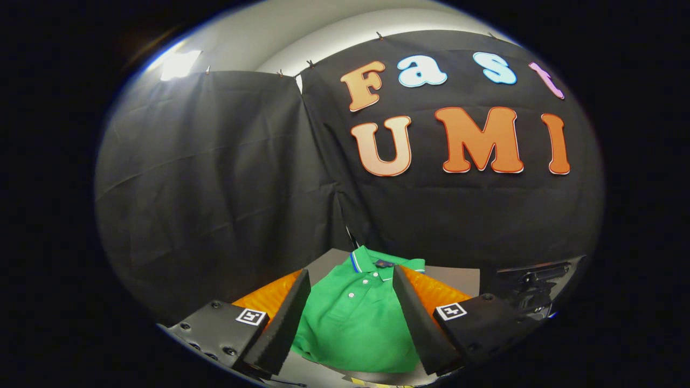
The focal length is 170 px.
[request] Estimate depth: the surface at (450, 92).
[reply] 21.4 inches
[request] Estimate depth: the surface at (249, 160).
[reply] 29.1 inches
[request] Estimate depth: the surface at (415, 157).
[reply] 30.4 inches
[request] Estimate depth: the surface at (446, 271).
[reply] 13.7 inches
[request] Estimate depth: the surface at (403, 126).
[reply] 29.7 inches
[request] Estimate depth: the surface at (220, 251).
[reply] 23.1 inches
